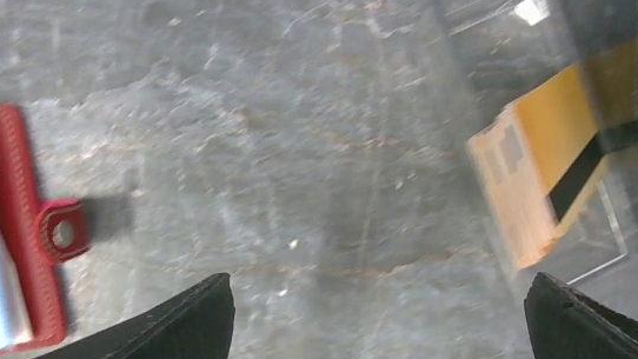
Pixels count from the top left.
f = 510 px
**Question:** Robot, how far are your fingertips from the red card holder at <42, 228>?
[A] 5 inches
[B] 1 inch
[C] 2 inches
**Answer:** A

